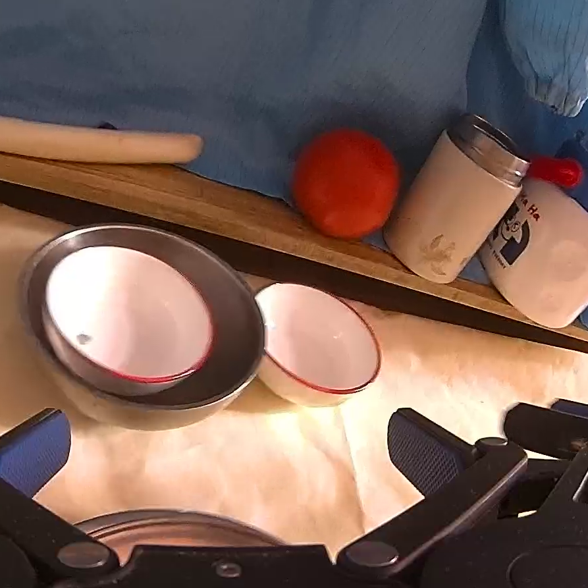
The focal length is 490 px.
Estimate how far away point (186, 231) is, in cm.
31.0
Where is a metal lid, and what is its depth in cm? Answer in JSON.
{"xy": [489, 150], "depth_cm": 26.2}
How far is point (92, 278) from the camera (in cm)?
25.6
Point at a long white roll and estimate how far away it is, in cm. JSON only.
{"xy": [20, 137], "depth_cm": 25.4}
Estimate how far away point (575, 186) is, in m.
0.280
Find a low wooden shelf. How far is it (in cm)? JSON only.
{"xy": [224, 210], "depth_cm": 29.6}
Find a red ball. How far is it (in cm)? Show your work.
Location: (346, 184)
Endpoints: (292, 172), (397, 195)
Apparent span = sqrt((397 - 292)^2 + (195 - 172)^2) = 107 px
Physical span ≈ 6.9 cm
Depth = focal length * physical span / apparent span = 490 * 6.9 / 107 = 31.6 cm
